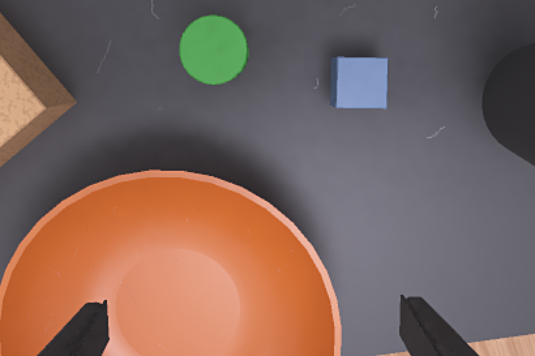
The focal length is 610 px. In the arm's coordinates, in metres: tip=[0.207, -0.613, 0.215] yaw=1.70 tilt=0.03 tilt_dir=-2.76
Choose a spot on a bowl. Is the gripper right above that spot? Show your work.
Bowl: at (179, 324)
Spot straight below the gripper: (254, 214)
Gap right in the picture ≈ -0.040 m
Gap up in the picture ≈ -0.062 m
Picture right, in the arm's axes = (cos(yaw), sin(yaw)) = (cos(1.70), sin(1.70)) = (-0.129, 0.992)
Picture up, in the arm's axes = (-sin(yaw), cos(yaw)) = (-0.992, -0.129)
Move = gap right × picture right + gap up × picture up = -0.040 × (-0.129, 0.992) + (-0.062) × (-0.992, -0.129) = (0.067, -0.032) m
New position = tip + move = (0.207, -0.613) + (0.067, -0.032) = (0.274, -0.645) m
Distance to move = √(0.067² + (-0.032)²) = 0.074 m
Lined up (within 0.02 m)? 0.074 ≥ 0.02, so no
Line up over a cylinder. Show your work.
Cylinder: at (213, 50)
Spot straight below the gripper: (254, 214)
Gap right in the picture ≈ -0.016 m
Gap up in the picture ≈ 0.076 m
Picture right, in the arm's axes = (cos(yaw), sin(yaw)) = (cos(1.70), sin(1.70)) = (-0.129, 0.992)
Picture up, in the arm's axes = (-sin(yaw), cos(yaw)) = (-0.992, -0.129)
Move = gap right × picture right + gap up × picture up = -0.016 × (-0.129, 0.992) + 0.076 × (-0.992, -0.129) = (-0.073, -0.026) m
New position = tip + move = (0.207, -0.613) + (-0.073, -0.026) = (0.134, -0.639) m
Distance to move = √((-0.073)² + (-0.026)²) = 0.077 m
Lined up to begin with (within 0.02 m)? 0.077 ≥ 0.02, so no
